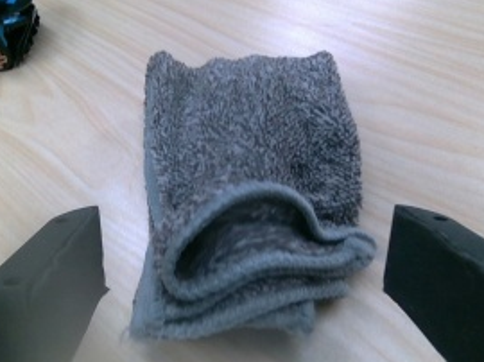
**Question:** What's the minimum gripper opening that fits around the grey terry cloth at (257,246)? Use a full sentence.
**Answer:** The span of the grey terry cloth at (257,246) from edge to edge is 0.085m.

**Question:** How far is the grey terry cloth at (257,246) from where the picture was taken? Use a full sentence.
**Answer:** The camera is separated from the grey terry cloth at (257,246) by 0.114m.

